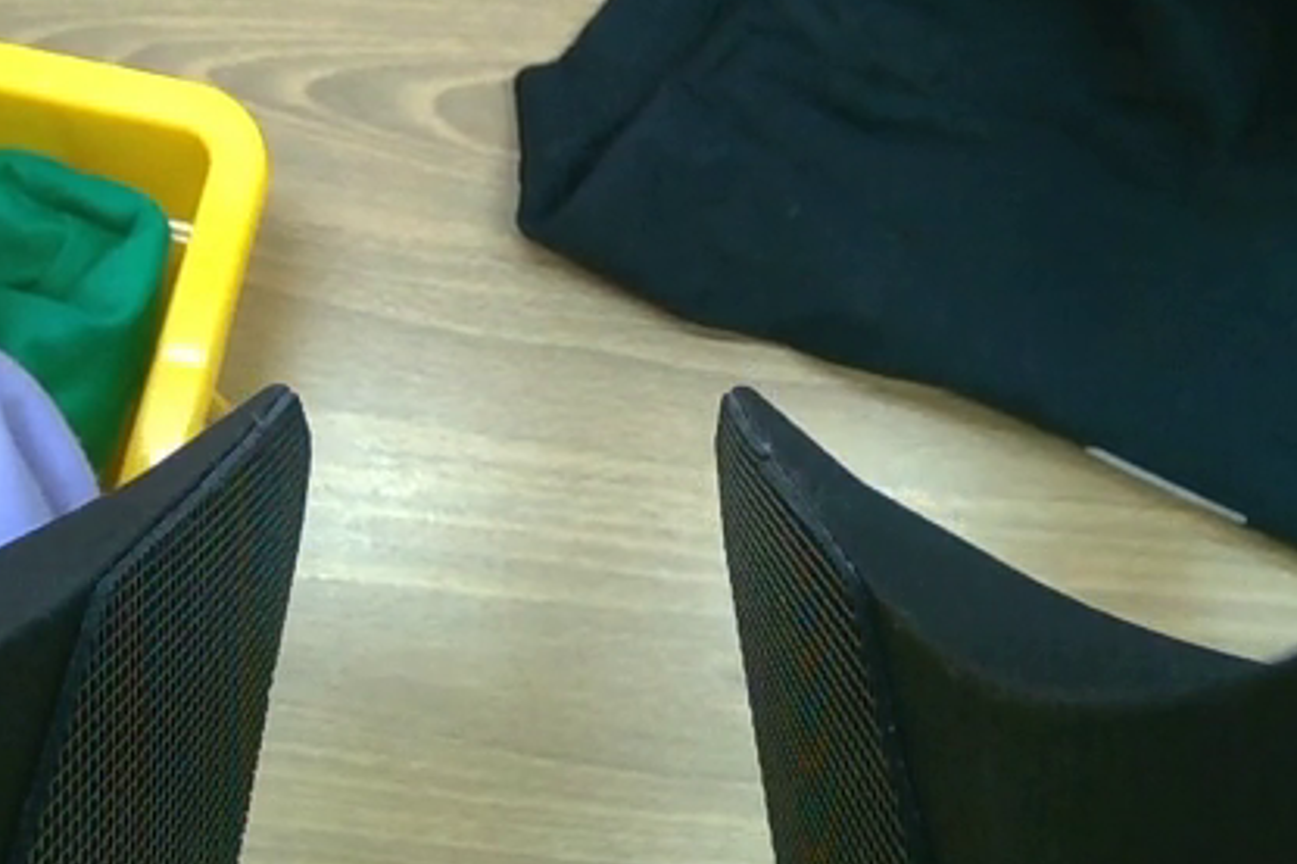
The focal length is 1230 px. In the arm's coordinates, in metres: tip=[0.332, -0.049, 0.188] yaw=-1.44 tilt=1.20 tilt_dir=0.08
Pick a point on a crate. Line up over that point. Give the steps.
Crate: at (197, 154)
Where the gripper would land: (445, 552)
Offset right in the picture ~ -0.060 m
Offset up in the picture ~ 0.082 m
Picture right, in the arm's axes = (cos(yaw), sin(yaw)) = (cos(-1.44), sin(-1.44)) = (0.130, -0.991)
Picture up, in the arm's axes = (-sin(yaw), cos(yaw)) = (0.991, 0.130)
Move = offset right * picture right + offset up * picture up = -0.060 * (0.130, -0.991) + 0.082 * (0.991, 0.130) = (0.073, 0.070) m
New position = tip + move = (0.332, -0.049) + (0.073, 0.070) = (0.405, 0.021) m
Length of the move = sqrt(0.073**2 + 0.070**2) = 0.101 m
Lined up already (within 0.02 m)? 0.101 >= 0.02, so no
